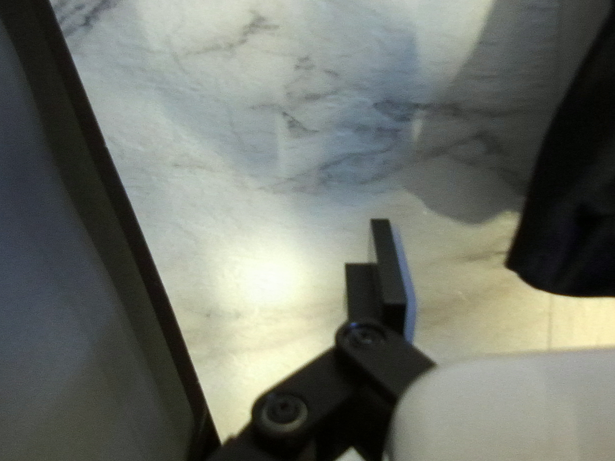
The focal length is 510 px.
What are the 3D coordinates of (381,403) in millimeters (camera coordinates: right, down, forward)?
(14, 32, 94)

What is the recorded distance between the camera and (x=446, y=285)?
0.667 ft

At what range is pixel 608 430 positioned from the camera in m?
0.063

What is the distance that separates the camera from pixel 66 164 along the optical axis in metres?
0.187

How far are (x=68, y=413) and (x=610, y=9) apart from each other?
224 mm

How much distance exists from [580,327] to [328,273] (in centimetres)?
11.1

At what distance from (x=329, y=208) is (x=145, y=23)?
3.38 inches

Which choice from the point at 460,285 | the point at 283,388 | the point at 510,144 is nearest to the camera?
the point at 283,388

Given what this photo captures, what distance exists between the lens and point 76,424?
0.191m

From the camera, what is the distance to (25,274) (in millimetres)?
177

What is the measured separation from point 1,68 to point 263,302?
122 mm

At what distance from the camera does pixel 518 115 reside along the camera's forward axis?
0.173 meters

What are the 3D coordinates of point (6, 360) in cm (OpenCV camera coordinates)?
(-9.4, 4.1, 16.2)

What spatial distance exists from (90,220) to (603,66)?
17.8 cm

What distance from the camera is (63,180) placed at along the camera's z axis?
189 millimetres

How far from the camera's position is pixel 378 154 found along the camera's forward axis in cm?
18.0

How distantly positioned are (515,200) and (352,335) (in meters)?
0.113

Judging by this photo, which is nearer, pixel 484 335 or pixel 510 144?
pixel 510 144

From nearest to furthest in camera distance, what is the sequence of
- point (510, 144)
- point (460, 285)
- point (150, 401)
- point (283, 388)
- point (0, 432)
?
point (283, 388) → point (0, 432) → point (510, 144) → point (460, 285) → point (150, 401)

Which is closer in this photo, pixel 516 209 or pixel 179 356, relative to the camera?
pixel 516 209

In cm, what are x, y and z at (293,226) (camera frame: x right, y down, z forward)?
(-0.5, -0.1, 19.3)

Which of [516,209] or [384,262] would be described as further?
[516,209]

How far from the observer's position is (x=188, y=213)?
0.630 feet
